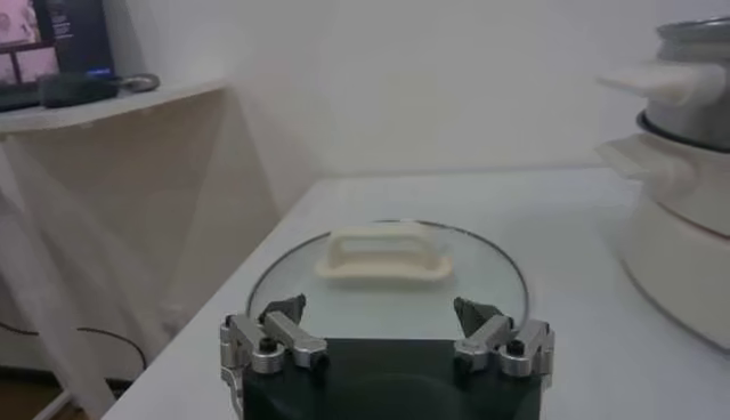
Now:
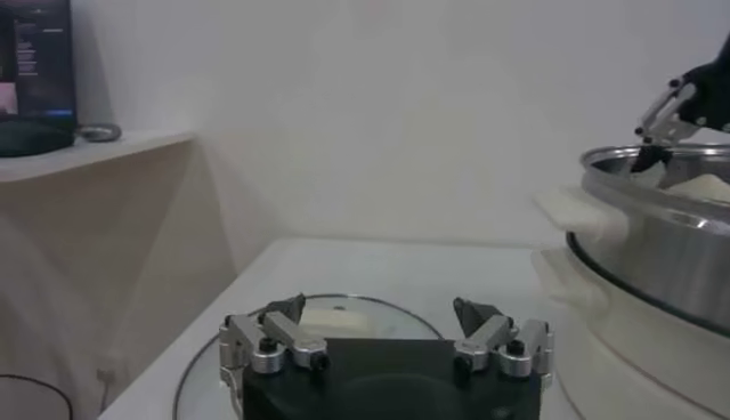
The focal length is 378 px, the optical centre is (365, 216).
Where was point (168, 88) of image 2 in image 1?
[197, 36]
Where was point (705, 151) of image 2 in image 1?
out of view
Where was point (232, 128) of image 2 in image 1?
[264, 71]
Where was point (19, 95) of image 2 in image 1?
[59, 58]
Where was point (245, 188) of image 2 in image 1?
[283, 133]
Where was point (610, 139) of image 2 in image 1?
hidden
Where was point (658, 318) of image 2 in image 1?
out of view
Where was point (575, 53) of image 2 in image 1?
out of view
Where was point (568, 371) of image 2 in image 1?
[642, 263]
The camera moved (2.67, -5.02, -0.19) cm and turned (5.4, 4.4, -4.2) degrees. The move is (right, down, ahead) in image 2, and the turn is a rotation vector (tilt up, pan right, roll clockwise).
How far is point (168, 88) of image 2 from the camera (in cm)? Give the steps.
Same point in image 1: (197, 36)
Lens distortion: small
Without the rotation = (197, 36) rotated by (-5.4, -4.4, 4.2) degrees = (181, 60)
Parallax in y = 60 - 88 = -28 px
Pixels from centre = 60 - 216 = -156 px
Depth = (focal length * move down - pixels from centre * move ahead) / parallax = (378 * (-5.02) - (-156) * (-0.19)) / (-28) = (-1897.56 - 29.64) / (-28) = -1927.2 / (-28) = 68.8 cm
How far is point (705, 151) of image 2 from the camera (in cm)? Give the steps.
Same point in image 1: out of view, so can't triangulate
Depth by eye ≈ 37.3 cm
